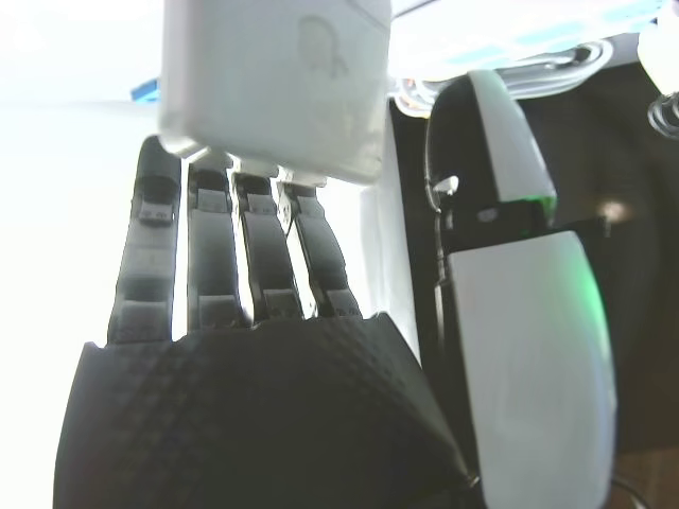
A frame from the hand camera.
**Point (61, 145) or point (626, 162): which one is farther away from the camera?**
Of point (61, 145) and point (626, 162), the one farther from the camera is point (626, 162).

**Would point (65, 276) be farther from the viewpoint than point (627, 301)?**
no

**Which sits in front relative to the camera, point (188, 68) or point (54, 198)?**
From the camera's viewpoint, the closer of point (188, 68) and point (54, 198) is point (188, 68).

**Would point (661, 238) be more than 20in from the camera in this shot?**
yes

